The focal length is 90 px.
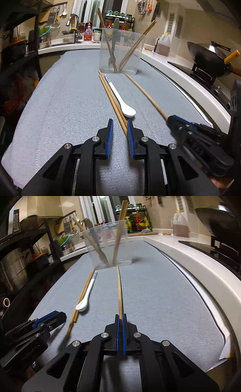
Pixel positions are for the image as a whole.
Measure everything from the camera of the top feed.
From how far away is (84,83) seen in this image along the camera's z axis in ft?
0.78

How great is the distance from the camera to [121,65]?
315 mm

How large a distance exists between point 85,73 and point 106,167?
281 mm

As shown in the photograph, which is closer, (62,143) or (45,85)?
(62,143)

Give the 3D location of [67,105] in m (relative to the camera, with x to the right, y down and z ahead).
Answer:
(-0.108, 0.015, 0.165)

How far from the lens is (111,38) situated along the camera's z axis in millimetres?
244

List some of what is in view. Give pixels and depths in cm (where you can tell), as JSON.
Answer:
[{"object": "grey mat", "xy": [63, 98], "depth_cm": 17.8}, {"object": "sink", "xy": [86, 42]}, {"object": "fork", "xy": [113, 60], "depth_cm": 29.7}, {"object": "white spoon", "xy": [120, 101], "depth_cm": 19.1}, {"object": "clear plastic cup", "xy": [122, 51]}, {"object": "black wok", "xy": [211, 58]}]

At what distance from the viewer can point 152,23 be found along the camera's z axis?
22.3cm

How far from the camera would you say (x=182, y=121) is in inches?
5.16

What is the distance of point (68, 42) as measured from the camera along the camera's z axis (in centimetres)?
94.0

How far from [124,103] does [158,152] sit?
133mm

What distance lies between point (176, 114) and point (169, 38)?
864 millimetres

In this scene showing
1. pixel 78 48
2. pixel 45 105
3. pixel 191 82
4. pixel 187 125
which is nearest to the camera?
pixel 187 125

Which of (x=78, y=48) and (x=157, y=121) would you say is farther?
(x=78, y=48)

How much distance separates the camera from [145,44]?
83.8 cm

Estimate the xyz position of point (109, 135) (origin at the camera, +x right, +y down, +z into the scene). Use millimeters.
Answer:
(-11, 38, 87)

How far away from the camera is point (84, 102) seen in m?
0.18

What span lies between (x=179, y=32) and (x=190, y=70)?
599 millimetres
